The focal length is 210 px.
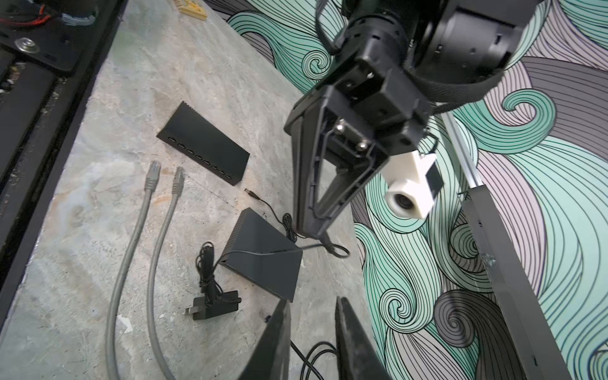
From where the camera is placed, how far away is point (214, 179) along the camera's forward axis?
383mm

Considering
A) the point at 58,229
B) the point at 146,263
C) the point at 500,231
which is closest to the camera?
the point at 58,229

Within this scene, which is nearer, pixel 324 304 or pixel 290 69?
pixel 324 304

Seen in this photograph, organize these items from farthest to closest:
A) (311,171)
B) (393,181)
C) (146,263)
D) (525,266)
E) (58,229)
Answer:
(525,266) → (146,263) → (58,229) → (393,181) → (311,171)

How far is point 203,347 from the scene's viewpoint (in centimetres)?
28.9

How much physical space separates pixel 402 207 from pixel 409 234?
0.561 m

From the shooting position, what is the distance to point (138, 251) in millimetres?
267

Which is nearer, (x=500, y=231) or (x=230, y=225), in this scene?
(x=230, y=225)

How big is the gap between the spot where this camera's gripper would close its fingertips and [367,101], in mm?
109

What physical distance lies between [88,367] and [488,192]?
677 millimetres

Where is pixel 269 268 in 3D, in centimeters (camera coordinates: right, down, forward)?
(-7.8, 13.9, 38.7)

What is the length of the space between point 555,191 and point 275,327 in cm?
74.1

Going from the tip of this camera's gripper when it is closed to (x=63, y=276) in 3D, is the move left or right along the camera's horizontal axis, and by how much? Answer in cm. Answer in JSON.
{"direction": "left", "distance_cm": 24.9}

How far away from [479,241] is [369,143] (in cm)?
49.8

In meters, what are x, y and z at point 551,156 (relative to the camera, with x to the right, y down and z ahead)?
(0.595, -0.070, 0.532)

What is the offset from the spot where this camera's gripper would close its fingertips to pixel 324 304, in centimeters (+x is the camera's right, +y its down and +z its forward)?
(2.9, 21.4, 42.1)

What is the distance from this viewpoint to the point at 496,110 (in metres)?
0.627

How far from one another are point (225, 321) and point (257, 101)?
0.459m

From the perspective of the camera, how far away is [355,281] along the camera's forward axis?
2.183ft

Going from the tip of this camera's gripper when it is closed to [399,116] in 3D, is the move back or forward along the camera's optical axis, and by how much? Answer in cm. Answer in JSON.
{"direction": "forward", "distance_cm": 3.3}

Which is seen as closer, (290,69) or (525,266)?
(525,266)

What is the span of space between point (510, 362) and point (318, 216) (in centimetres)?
68.0

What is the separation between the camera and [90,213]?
0.800 feet

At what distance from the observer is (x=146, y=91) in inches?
13.20

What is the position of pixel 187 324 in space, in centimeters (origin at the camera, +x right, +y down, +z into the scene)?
(-16.7, 17.2, 28.5)

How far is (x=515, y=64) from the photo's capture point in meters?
0.624

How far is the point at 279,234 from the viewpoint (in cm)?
43.3
